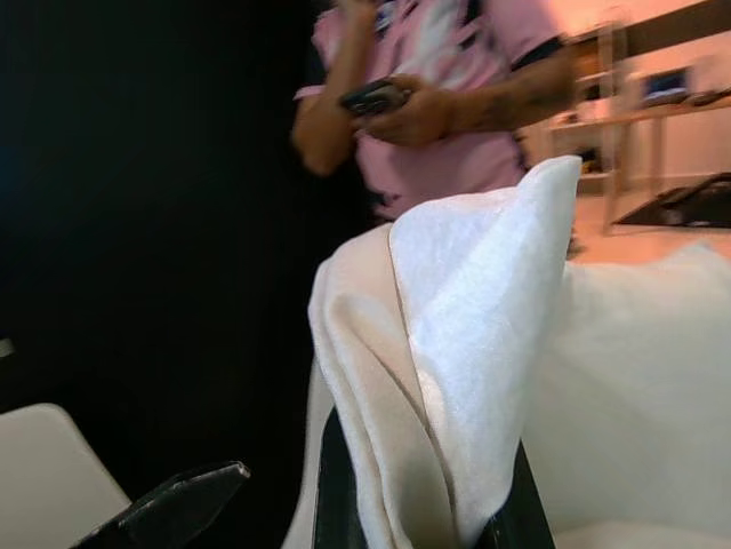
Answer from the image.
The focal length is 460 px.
| 3D distance between point 456,491 and point 499,348 | 2.1 cm. |
| range to point 423,358 | 7.0 cm. |
| point 456,491 depth | 6.4 cm. |
| straight-line distance point 332,336 to point 395,340 | 1.1 cm. |
| dist point 524,506 to point 468,400 | 1.6 cm. |
| point 395,340 depth value | 7.4 cm. |
| point 499,348 depth | 6.4 cm. |
